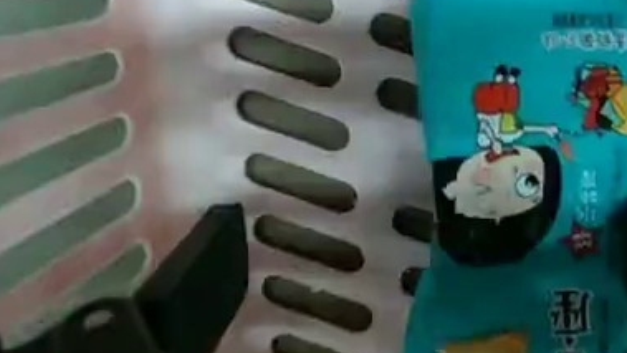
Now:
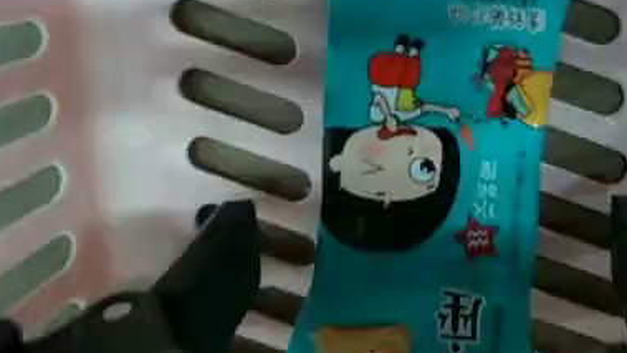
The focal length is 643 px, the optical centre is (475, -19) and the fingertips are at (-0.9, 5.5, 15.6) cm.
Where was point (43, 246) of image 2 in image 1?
[121, 253]
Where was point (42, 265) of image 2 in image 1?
[120, 271]
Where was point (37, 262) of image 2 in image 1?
[115, 268]
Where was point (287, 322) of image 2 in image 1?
[343, 326]
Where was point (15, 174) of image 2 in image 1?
[96, 190]
